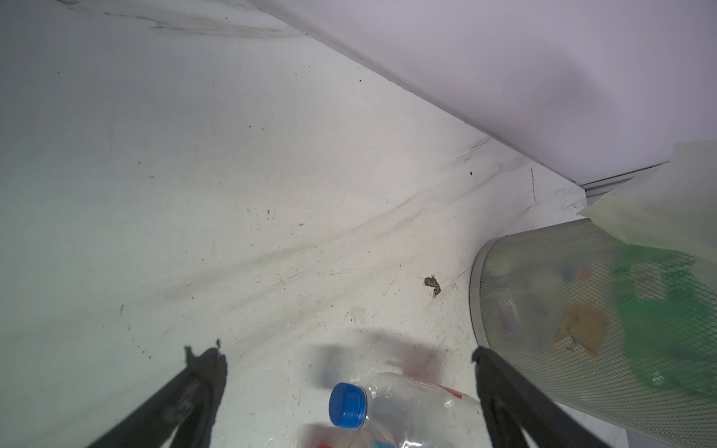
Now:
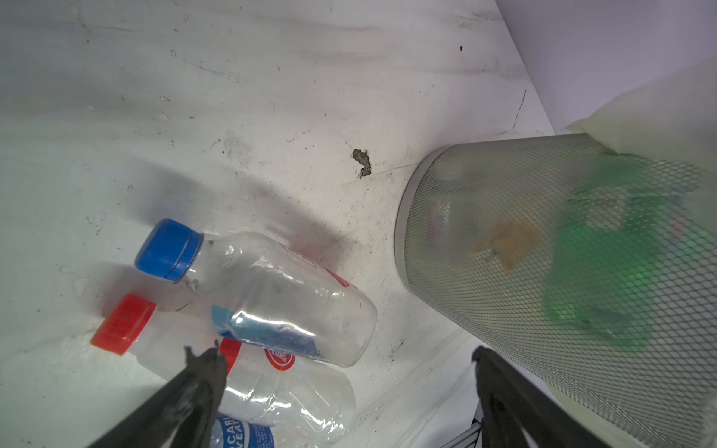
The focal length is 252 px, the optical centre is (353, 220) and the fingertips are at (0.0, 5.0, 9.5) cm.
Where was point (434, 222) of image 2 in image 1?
[506, 317]
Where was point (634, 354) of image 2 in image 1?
out of view
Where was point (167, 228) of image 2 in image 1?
[347, 390]
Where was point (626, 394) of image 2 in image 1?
out of view
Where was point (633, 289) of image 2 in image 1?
[700, 348]
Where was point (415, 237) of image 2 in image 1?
[494, 332]
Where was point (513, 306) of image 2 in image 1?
[611, 383]
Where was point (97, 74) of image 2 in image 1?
[289, 304]
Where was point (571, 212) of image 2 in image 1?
[623, 291]
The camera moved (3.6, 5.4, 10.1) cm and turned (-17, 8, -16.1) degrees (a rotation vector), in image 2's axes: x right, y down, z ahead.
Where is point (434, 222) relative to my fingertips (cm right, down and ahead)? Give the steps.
Same point in image 1: (506, 317)
Lens distortion: small, but non-square pixels can throw off triangulation
Estimated depth ≈ 27.9 cm
Right of the camera = (x − centre x) × depth / focal length = (434 − 353) × 27.9 / 252 = 9.0 cm
Down from the camera = (y − centre y) × depth / focal length = (222 − 220) × 27.9 / 252 = 0.2 cm
From the fingertips = (right, down, depth) − fingertips = (9.0, 0.2, 27.9) − (0.0, 5.0, 9.5) = (9.0, -4.8, 18.4) cm
If I closed now, would that point be between the fingertips? no
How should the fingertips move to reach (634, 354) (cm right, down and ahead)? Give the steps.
Same point in image 1: out of view, so can't triangulate
Estimated depth ≈ 15.4 cm
Right of the camera ≈ 17.3 cm
Down from the camera ≈ 7.7 cm
From the fingertips = (right, down, depth) − fingertips = (17.3, 7.7, 15.4) − (0.0, 5.0, 9.5) = (17.3, 2.7, 5.9) cm
If I closed now, would that point be between the fingertips? no
